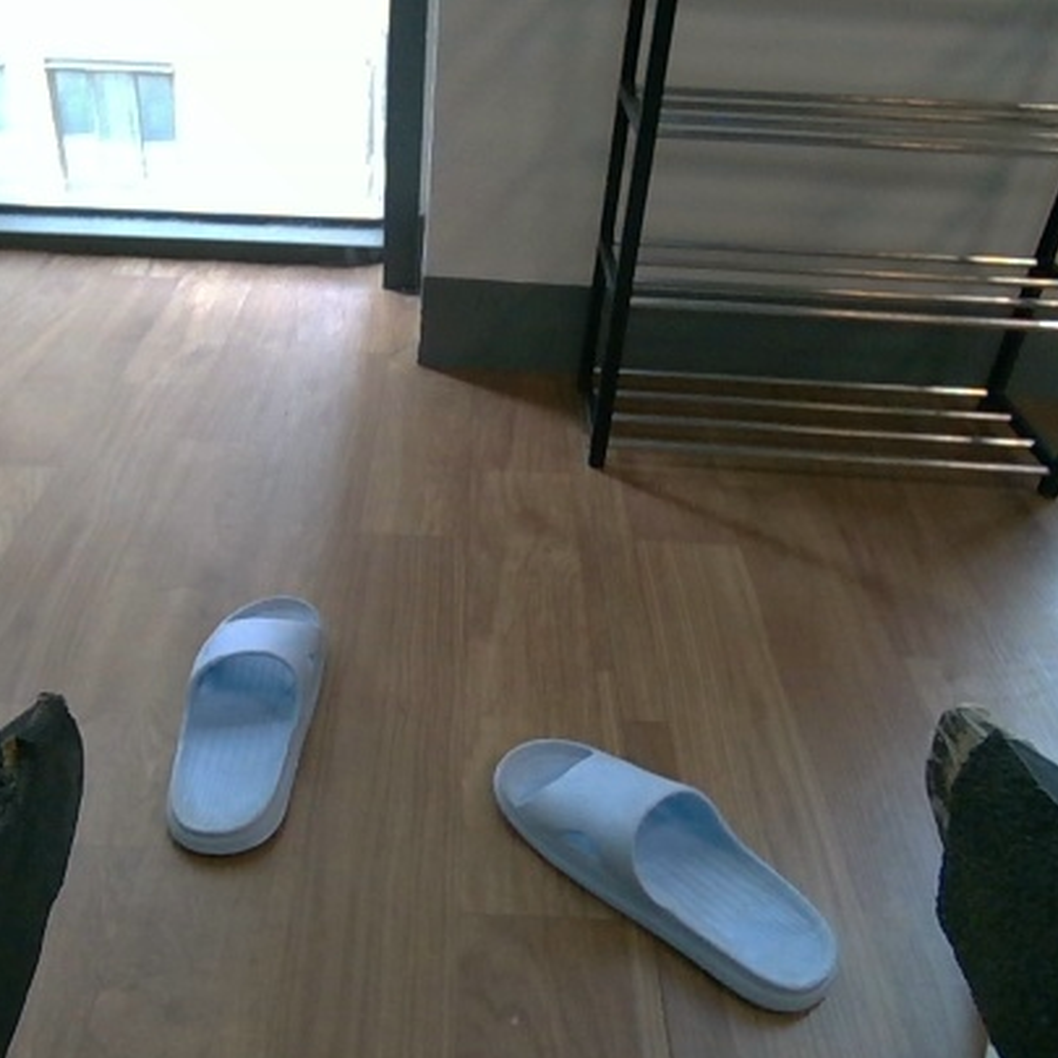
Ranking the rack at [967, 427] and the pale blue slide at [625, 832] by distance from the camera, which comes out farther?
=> The rack is further away.
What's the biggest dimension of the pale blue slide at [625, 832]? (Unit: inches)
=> I'd put the pale blue slide at [625, 832] at 9.4 in.
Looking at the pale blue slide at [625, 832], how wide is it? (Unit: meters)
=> Approximately 0.089 m.
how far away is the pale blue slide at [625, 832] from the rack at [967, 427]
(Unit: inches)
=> ~31.8 in
